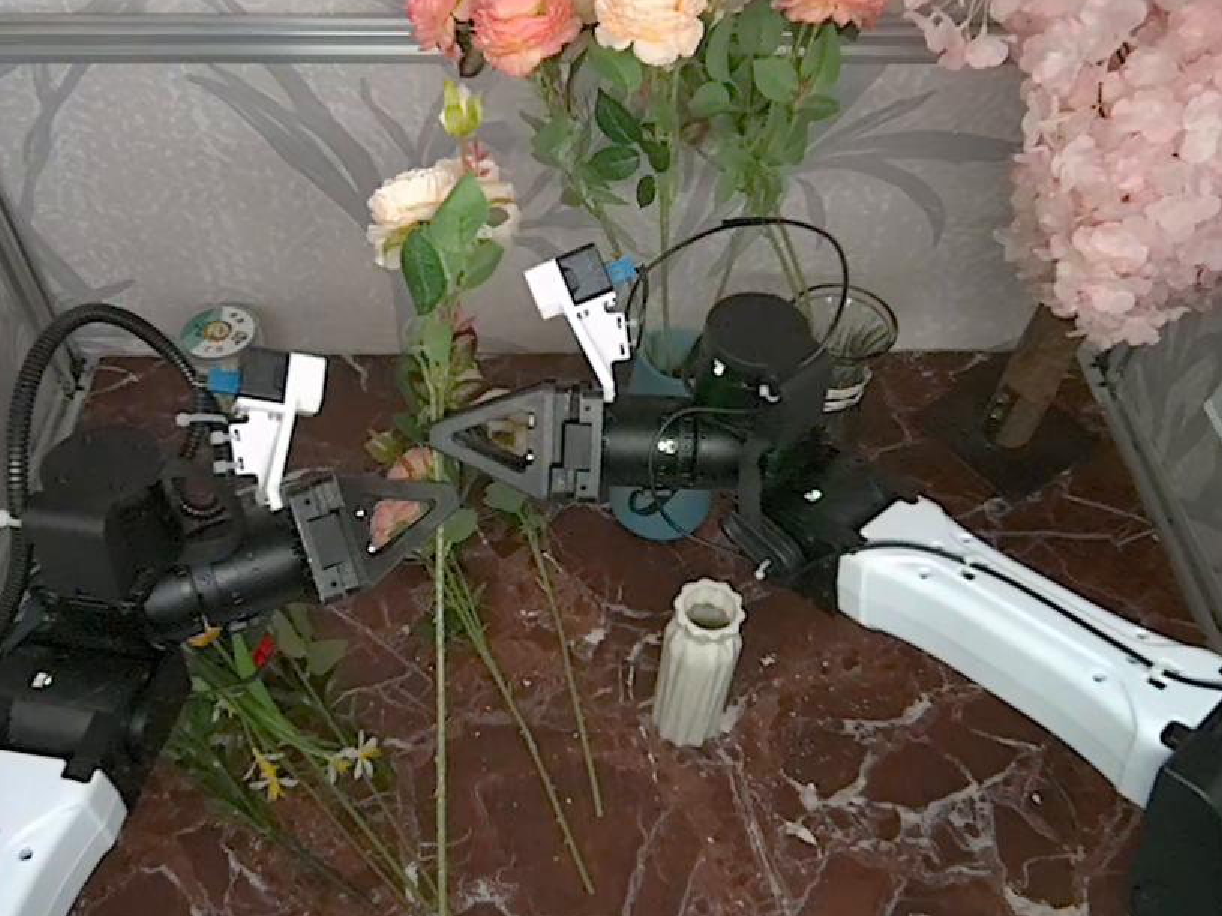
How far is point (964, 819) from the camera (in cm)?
90.3
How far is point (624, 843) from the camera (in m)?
0.892
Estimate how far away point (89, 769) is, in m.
0.490
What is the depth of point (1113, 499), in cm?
112.1
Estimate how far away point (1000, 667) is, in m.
0.531
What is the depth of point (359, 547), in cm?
61.6
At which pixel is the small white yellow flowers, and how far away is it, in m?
(261, 777), 0.853 m
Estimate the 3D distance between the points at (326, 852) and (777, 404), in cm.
54.6
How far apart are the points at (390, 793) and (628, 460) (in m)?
0.424
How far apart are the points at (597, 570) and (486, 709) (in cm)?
17.7
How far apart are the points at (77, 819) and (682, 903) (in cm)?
52.7
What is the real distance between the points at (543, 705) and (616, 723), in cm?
6.6
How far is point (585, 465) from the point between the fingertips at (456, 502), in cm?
8.3
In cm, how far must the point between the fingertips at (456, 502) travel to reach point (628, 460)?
10.4
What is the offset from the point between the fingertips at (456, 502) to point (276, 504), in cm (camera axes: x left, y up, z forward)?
9.3, 0.1, -5.3
